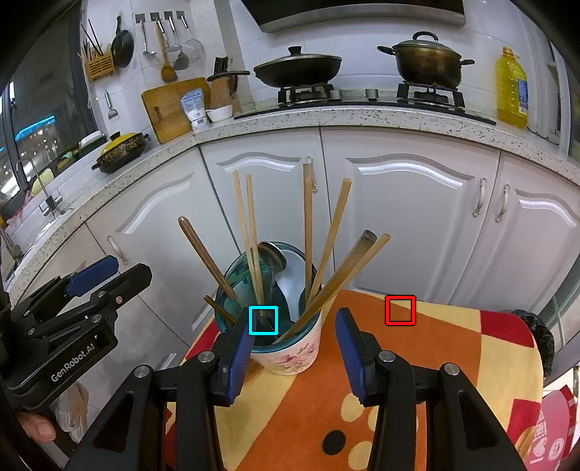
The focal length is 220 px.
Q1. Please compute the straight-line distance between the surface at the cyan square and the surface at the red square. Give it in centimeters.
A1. Approx. 21.2 cm

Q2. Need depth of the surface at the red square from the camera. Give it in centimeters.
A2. Approx. 31.8 cm

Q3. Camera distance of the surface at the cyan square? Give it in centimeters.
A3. Approx. 28.0 cm

